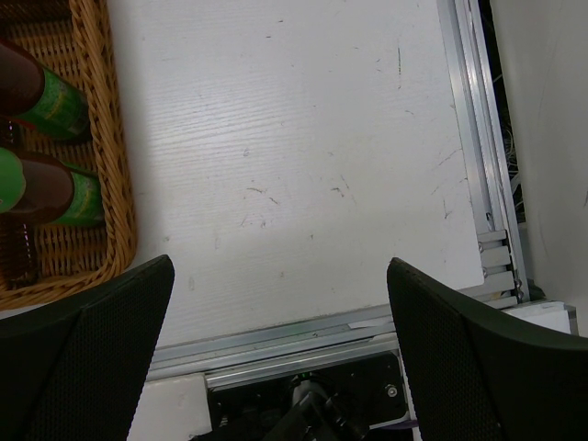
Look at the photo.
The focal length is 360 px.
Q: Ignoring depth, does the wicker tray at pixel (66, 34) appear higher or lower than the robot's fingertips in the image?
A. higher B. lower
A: A
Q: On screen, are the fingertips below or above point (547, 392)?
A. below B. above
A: B
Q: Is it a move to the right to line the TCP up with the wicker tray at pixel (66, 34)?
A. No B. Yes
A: A
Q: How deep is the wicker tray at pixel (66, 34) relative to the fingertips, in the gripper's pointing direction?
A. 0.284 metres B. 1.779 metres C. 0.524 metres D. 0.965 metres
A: A
